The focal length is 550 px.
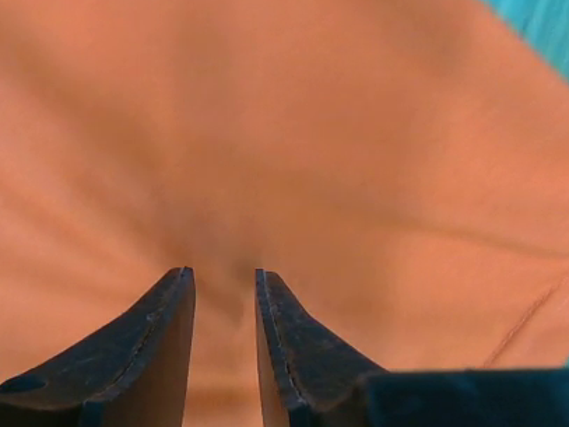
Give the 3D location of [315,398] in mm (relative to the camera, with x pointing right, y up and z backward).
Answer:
(4, -22, -65)

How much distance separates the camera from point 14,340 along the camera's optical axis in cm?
18.2

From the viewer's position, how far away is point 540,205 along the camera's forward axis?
17.6 cm

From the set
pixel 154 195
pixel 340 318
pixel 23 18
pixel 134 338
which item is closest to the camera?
pixel 134 338

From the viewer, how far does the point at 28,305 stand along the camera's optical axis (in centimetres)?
17.8

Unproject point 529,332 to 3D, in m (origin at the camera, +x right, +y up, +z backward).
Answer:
(0.084, -0.041, -0.193)

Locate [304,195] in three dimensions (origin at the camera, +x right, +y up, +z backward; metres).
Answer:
(0.006, 0.006, -0.170)

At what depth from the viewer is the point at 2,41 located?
14.7 centimetres

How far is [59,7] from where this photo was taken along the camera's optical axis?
0.476 ft

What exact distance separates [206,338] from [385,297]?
62 millimetres

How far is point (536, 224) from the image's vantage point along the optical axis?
0.178 meters

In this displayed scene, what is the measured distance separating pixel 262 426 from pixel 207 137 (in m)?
0.111

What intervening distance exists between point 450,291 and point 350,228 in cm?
4.2

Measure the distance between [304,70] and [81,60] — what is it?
63 mm

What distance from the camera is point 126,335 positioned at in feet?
0.304

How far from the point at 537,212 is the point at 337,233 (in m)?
0.063

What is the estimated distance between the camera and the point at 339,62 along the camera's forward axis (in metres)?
0.156

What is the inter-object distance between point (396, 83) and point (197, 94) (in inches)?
2.24

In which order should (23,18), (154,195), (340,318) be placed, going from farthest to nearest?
(340,318), (154,195), (23,18)

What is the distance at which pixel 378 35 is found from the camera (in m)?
0.154

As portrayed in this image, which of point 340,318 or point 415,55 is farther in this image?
point 340,318

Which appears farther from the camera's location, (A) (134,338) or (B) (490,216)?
(B) (490,216)

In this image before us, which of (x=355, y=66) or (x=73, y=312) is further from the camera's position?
(x=73, y=312)
